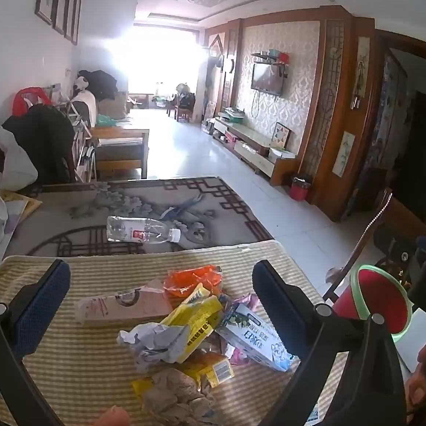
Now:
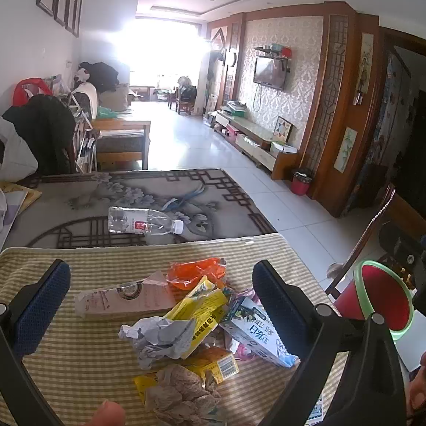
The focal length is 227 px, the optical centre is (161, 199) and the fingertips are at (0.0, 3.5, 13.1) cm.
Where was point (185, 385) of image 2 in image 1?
[180, 388]
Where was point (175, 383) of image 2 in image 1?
[171, 386]
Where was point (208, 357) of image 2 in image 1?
[204, 362]
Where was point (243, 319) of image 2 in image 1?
[238, 324]
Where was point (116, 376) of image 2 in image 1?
[114, 380]
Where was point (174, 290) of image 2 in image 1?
[171, 297]
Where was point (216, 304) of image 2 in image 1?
[211, 310]
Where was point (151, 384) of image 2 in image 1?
[148, 387]
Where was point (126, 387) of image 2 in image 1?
[125, 391]
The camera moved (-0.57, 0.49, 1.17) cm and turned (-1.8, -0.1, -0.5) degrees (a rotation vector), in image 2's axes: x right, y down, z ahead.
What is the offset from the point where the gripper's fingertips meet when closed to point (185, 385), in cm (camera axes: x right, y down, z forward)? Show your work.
In image 1: (180, 388)
Lens distortion: too large to triangulate
Depth ~ 17.6 cm
Right of the camera ~ 2.4 cm
Down from the camera ~ 19.3 cm
Offset = (right, down, depth) - fingertips = (2.4, 19.3, 17.6) - (0.0, 3.5, 13.1) = (2.4, 15.8, 4.5) cm
Between the fingers? no
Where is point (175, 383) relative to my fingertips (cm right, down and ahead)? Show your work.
In image 1: (171, 386)
Lens distortion: too large to triangulate
Depth ~ 18.2 cm
Right of the camera ~ 1.5 cm
Down from the camera ~ 19.5 cm
Offset = (right, down, depth) - fingertips = (1.5, 19.5, 18.2) - (0.0, 3.5, 13.1) = (1.5, 16.0, 5.1) cm
Between the fingers? no
